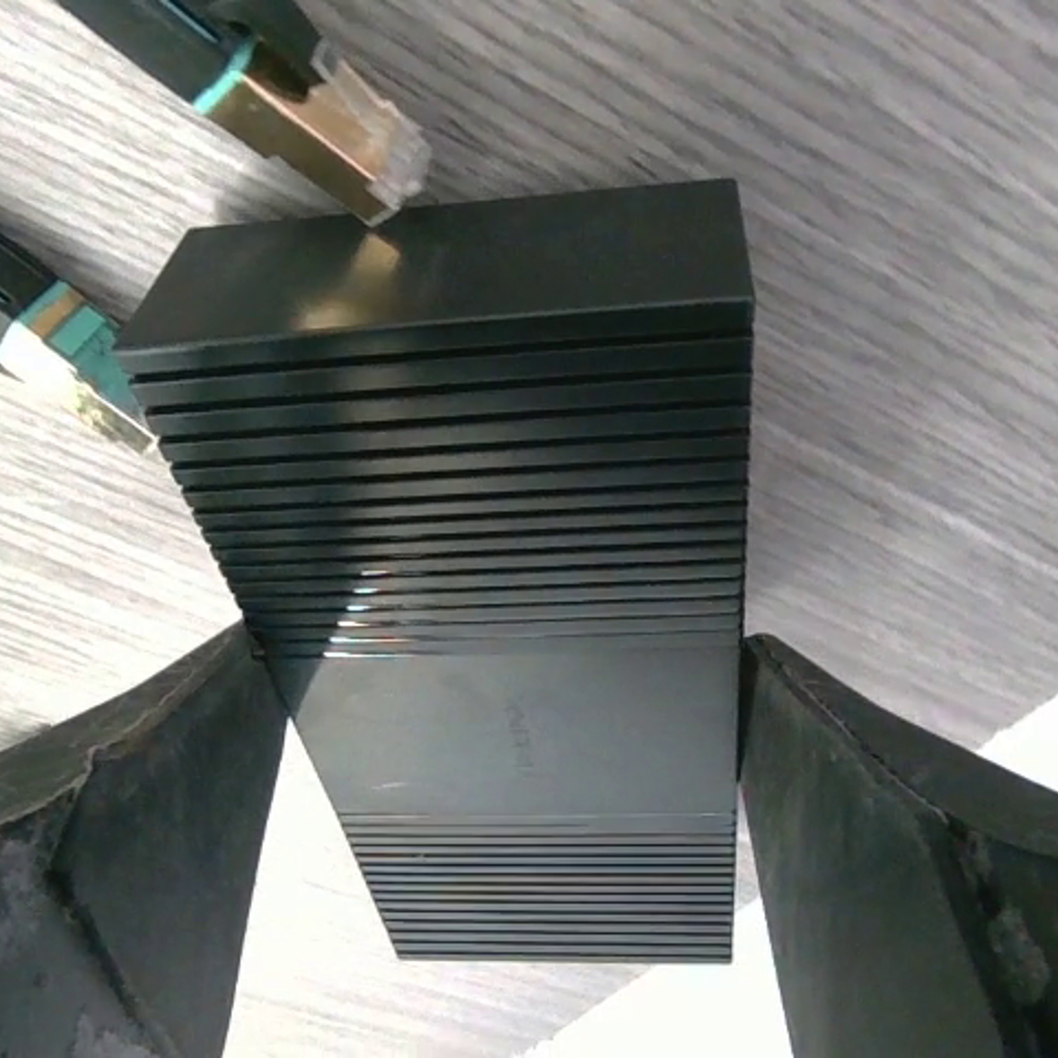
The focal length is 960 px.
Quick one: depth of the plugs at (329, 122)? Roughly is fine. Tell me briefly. Around 10 centimetres.
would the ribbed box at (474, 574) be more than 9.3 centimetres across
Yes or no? No
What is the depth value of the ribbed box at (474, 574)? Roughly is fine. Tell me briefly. Roughly 12 centimetres from the viewpoint.
